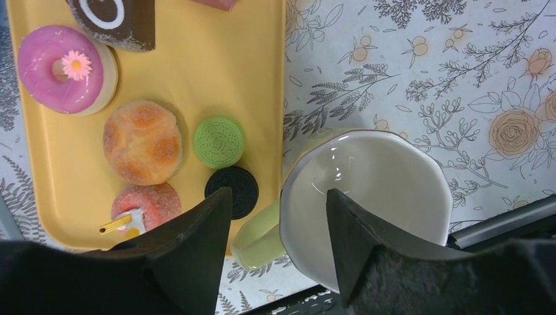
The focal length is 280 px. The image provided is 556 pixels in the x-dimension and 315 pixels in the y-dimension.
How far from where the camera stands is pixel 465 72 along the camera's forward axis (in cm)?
22.5

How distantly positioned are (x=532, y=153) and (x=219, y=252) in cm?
26.5

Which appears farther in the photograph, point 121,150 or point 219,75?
point 219,75

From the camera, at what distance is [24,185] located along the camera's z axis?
26.6cm

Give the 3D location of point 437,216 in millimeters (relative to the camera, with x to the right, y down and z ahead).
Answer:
(75, 27, 135)

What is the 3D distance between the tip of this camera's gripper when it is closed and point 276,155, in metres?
0.10

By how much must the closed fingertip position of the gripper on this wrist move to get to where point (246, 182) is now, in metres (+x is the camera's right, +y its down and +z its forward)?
(-0.027, 0.000, 0.088)

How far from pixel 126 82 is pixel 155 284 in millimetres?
227

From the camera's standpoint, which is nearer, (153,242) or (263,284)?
(153,242)

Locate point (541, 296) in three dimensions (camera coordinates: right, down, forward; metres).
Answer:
(0.029, 0.015, 0.031)

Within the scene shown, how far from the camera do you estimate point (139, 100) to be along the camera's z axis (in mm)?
218

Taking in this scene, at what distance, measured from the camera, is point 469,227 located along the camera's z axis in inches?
9.76

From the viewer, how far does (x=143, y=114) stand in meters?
0.21

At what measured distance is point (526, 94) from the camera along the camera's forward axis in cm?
22.5

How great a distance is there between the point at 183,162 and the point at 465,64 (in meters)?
0.25

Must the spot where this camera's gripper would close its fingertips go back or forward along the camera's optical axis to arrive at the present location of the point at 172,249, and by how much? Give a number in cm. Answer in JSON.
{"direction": "back", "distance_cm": 7.7}

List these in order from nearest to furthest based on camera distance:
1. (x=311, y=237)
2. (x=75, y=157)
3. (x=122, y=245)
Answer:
1. (x=122, y=245)
2. (x=311, y=237)
3. (x=75, y=157)

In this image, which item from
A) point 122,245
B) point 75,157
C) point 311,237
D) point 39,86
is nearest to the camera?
point 122,245

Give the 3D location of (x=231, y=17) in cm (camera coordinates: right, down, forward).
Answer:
(-4.0, -11.5, 22.6)

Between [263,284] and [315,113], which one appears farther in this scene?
[263,284]

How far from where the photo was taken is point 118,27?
0.20 meters

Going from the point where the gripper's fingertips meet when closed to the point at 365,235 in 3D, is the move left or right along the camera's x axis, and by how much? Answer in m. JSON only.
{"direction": "right", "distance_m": 0.026}

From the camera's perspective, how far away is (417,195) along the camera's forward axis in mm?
147

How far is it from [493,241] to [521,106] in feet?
0.38

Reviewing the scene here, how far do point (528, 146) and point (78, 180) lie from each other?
1.287 ft

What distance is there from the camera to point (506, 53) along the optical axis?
220 mm

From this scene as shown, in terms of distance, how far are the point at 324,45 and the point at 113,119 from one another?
0.571 ft
